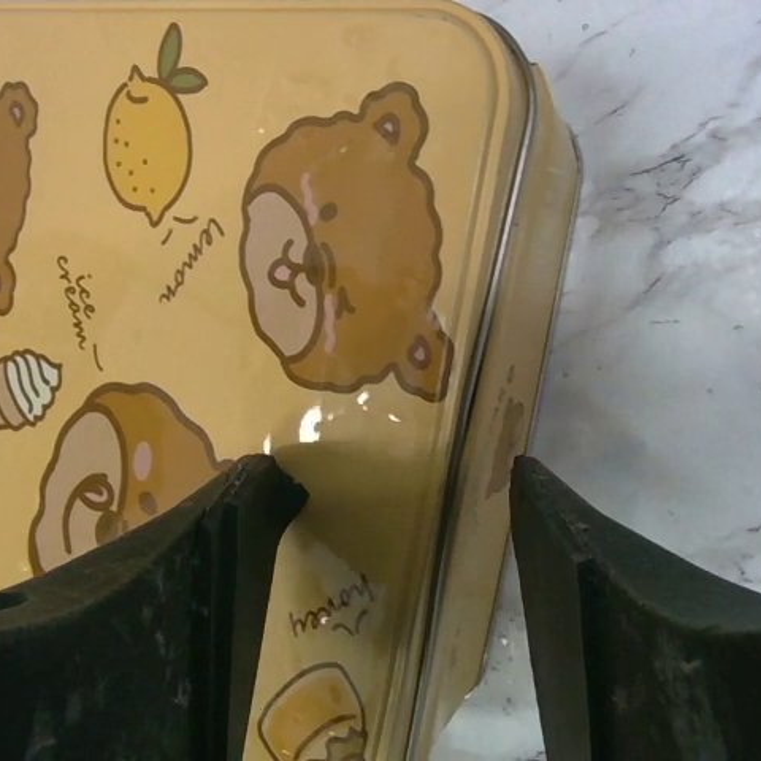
required lateral move for the gold box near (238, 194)	left
